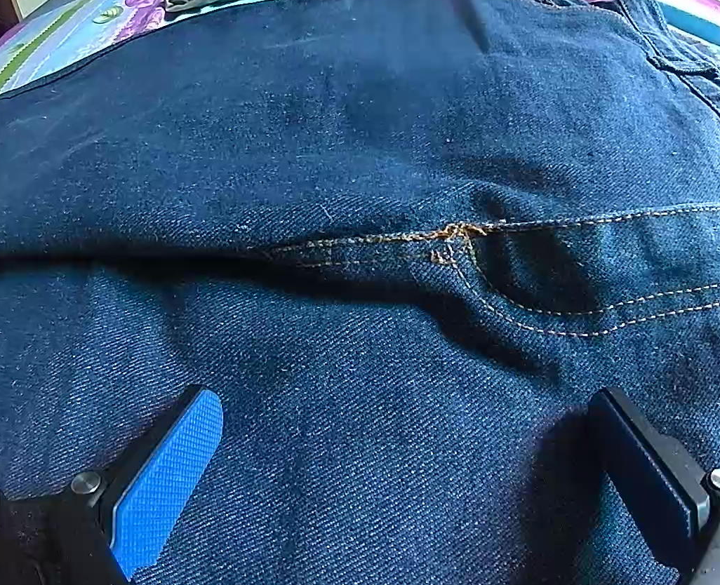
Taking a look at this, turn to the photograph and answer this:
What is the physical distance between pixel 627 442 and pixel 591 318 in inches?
1.53

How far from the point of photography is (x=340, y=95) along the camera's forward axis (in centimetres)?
16.4

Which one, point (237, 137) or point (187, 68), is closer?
point (237, 137)

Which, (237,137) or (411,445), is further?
(237,137)

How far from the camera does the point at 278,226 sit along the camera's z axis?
0.123m

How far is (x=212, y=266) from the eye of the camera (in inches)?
5.17

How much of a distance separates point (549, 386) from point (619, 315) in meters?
0.030

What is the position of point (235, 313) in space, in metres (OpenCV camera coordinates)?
(-0.036, 0.006, 0.122)

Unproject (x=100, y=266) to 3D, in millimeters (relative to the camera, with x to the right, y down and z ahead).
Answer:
(-94, -8, 135)

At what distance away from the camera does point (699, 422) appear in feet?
0.281

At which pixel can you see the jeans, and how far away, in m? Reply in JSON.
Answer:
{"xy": [409, 164], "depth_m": 0.135}

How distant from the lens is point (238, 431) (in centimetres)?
10.5

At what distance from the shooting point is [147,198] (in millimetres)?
135

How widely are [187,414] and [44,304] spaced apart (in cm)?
8.6

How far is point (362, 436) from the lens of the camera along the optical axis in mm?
100

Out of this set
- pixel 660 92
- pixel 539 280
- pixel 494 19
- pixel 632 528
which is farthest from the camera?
pixel 494 19

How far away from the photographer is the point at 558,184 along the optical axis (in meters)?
0.121

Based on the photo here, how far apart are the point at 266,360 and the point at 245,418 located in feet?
0.055
